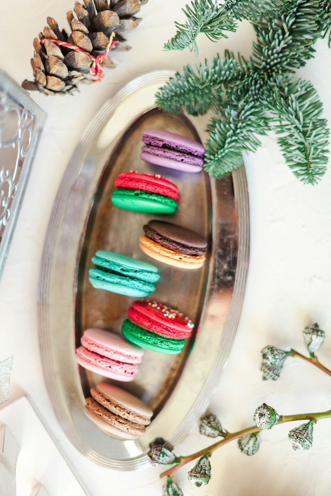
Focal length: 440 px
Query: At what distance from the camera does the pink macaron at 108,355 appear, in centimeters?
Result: 29.1 centimeters
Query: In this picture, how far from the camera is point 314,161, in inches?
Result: 9.5 inches
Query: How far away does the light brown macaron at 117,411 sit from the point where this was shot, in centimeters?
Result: 29.5 centimeters
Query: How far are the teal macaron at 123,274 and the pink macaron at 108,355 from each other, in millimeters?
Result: 55 millimeters
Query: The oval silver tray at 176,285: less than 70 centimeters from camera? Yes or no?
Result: yes
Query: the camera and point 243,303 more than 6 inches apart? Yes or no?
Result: yes
